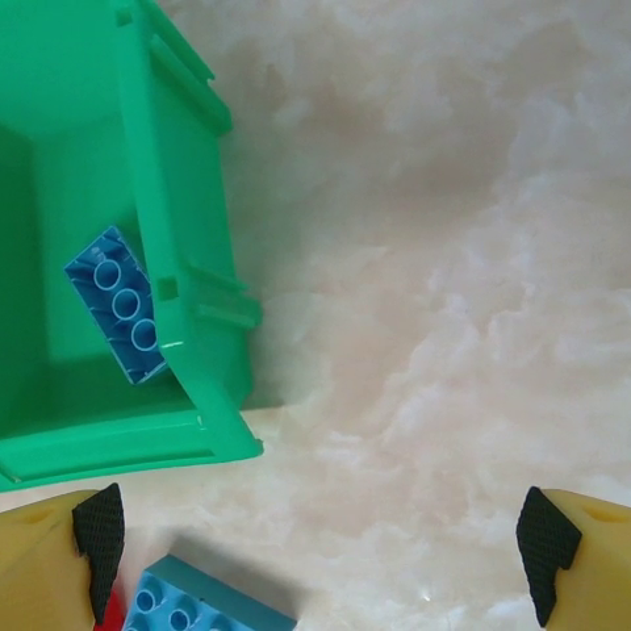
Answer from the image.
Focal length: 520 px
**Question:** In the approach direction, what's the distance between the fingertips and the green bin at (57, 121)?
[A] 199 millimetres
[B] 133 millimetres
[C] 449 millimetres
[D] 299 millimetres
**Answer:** A

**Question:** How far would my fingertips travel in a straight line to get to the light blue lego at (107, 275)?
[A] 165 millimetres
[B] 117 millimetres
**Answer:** A

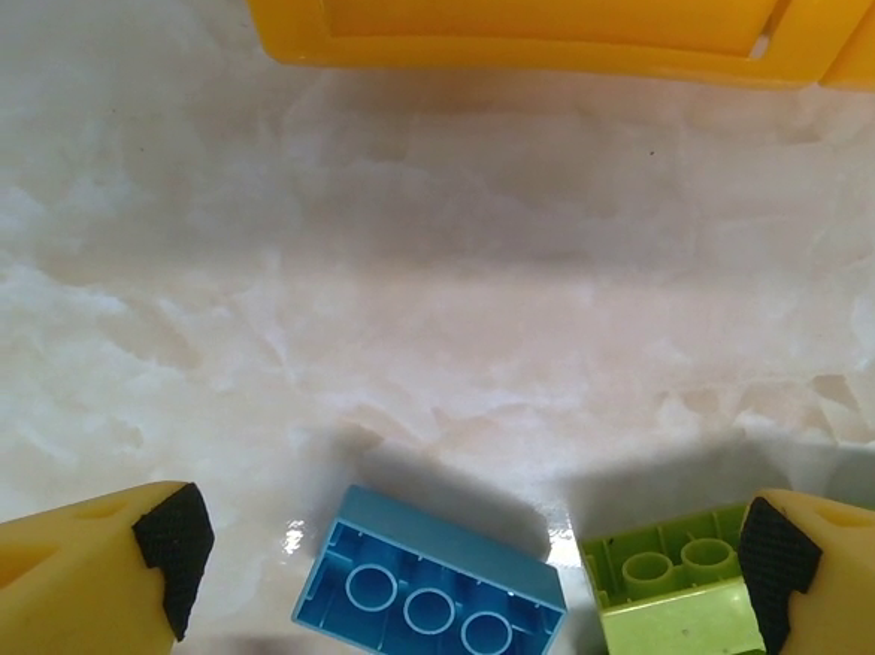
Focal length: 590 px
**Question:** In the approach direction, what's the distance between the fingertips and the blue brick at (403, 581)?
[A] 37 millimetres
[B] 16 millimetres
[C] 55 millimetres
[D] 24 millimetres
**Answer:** A

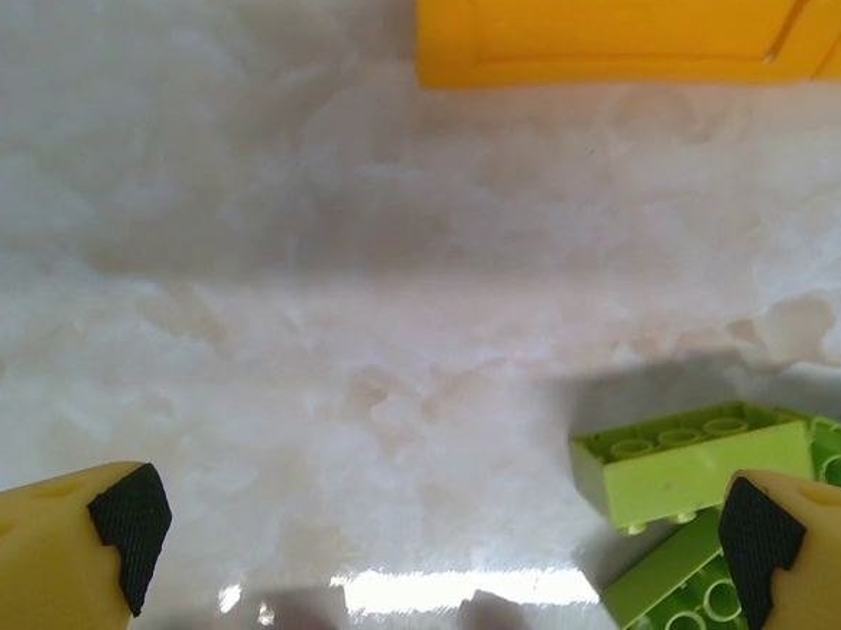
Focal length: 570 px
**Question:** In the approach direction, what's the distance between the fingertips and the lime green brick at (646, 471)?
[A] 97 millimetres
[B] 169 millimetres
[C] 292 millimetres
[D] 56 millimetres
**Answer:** D

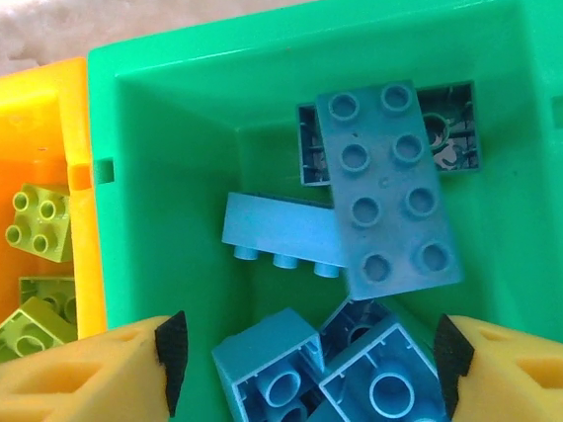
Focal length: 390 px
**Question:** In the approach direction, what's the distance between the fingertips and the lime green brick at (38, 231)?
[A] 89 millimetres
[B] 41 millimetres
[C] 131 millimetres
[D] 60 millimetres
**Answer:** A

